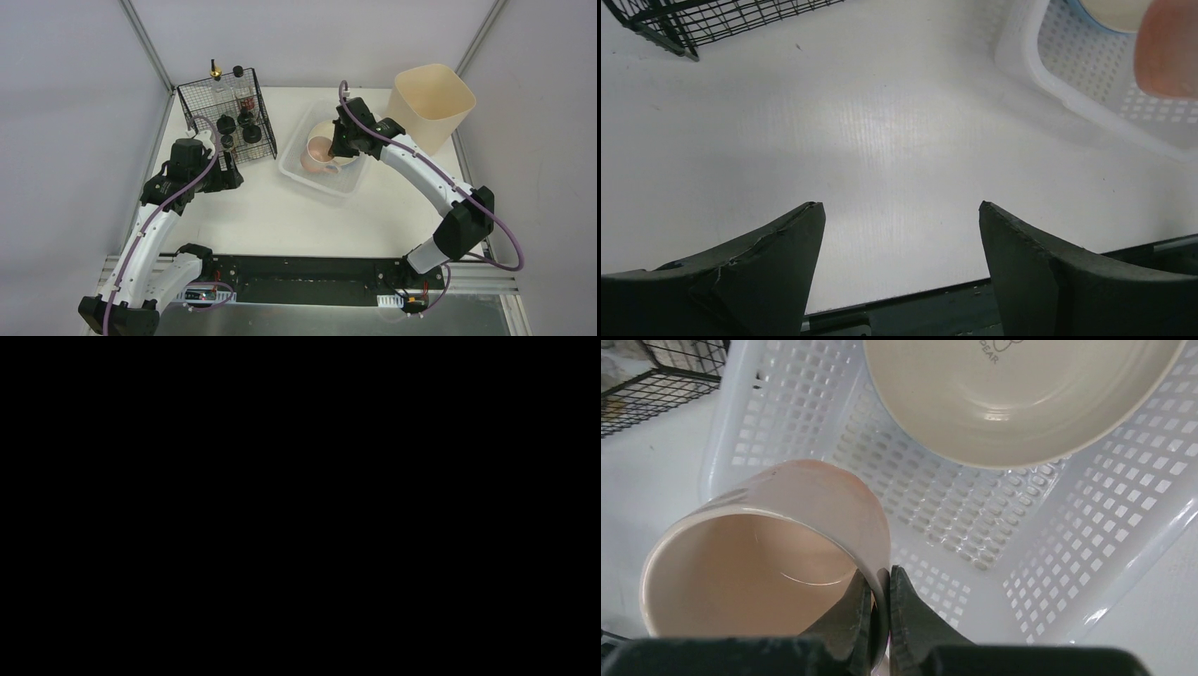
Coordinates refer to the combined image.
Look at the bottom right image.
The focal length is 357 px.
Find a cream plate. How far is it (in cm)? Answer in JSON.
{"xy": [1023, 396], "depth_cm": 25.8}
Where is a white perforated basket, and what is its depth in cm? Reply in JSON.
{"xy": [1112, 536], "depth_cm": 19.8}
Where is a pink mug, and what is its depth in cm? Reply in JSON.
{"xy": [775, 553], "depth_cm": 18.0}
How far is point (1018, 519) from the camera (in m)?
0.292
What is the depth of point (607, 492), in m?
0.435
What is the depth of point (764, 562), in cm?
17.9
